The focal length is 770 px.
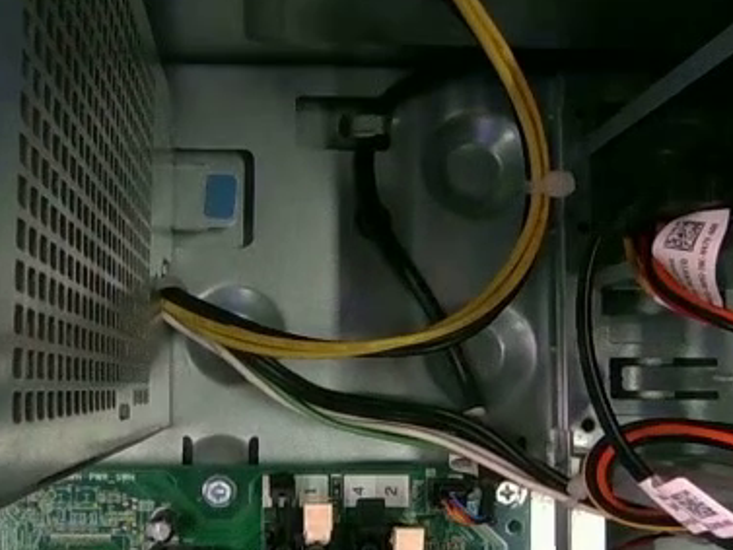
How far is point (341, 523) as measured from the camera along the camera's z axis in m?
0.19

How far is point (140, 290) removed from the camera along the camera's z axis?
15.1 cm

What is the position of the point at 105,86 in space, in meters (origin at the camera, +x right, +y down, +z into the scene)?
(-0.040, -0.029, 0.117)

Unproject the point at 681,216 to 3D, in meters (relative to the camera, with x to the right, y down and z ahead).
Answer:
(0.060, -0.011, 0.155)

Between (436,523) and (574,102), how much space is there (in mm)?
119

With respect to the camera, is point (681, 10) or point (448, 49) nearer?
point (681, 10)

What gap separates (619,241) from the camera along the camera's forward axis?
0.19m

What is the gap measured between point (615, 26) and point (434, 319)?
83 mm

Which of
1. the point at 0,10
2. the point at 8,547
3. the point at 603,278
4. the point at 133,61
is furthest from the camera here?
the point at 603,278

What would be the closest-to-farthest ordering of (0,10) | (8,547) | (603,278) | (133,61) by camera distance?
1. (0,10)
2. (133,61)
3. (8,547)
4. (603,278)

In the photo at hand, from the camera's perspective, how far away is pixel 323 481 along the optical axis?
0.629ft

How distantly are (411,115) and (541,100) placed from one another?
35 mm

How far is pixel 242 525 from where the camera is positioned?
18.7 cm

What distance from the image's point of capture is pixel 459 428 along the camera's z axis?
0.19m

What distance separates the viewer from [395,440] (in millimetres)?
199

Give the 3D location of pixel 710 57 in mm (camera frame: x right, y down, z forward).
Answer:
(67, -42, 162)

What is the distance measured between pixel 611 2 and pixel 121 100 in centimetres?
11.2

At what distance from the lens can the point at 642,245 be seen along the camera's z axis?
166 millimetres

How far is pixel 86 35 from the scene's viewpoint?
0.10 m

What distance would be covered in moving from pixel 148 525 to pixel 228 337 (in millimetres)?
51

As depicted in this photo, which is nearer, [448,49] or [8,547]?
[8,547]

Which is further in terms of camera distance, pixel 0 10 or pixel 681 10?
pixel 681 10

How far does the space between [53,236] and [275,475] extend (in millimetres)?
119
